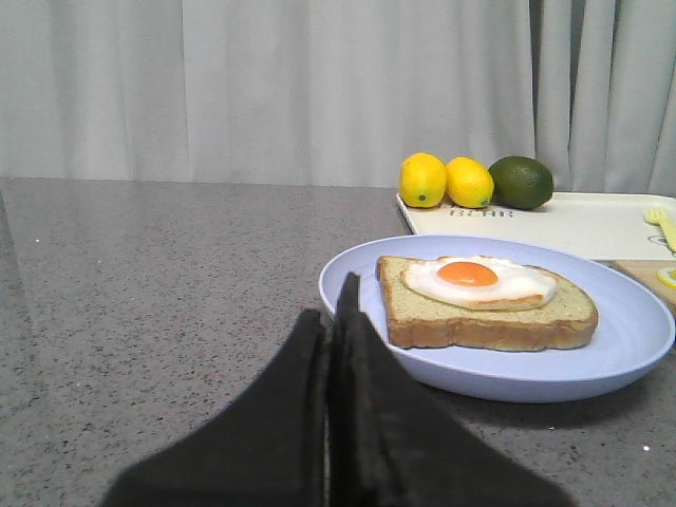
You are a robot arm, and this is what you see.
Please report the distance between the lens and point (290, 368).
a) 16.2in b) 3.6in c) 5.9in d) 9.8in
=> b
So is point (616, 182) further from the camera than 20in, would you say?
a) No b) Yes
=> b
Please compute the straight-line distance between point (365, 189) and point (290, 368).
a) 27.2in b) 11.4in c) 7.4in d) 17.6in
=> a
